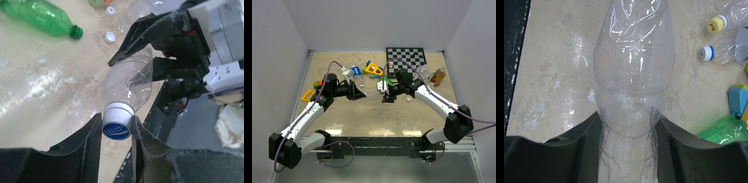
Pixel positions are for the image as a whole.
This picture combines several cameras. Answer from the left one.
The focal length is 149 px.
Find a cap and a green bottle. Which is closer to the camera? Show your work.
Cap: at (116, 129), depth ≈ 13.2 cm
Green bottle: at (38, 17), depth ≈ 29.7 cm
Comparison: 13.2 < 29.7
Answer: cap
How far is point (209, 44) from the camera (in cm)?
17.2
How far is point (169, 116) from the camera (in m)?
0.55
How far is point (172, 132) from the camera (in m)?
0.53
